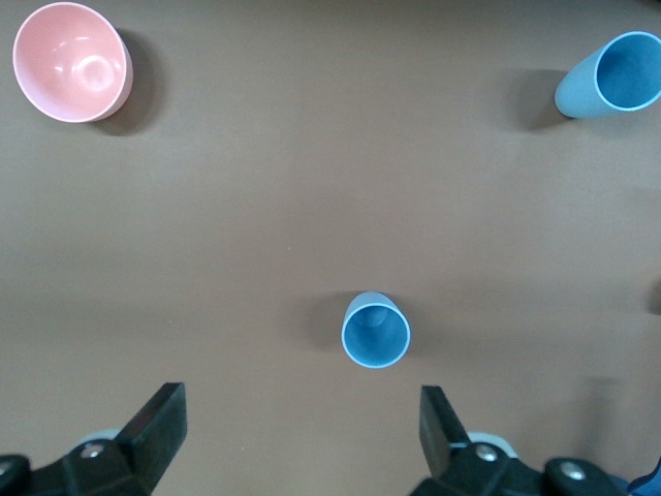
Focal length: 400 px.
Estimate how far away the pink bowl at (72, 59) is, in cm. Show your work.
True size: about 13.3 cm
Edges: (33, 103), (111, 25)
Apparent size = sqrt((111 - 33)^2 + (103 - 25)^2) = 110 px
Distance = focal length * true size / apparent size = 400 * 13.3 / 110 = 48.4 cm
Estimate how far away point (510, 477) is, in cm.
9.7
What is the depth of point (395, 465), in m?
0.595
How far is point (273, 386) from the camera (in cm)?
58.1
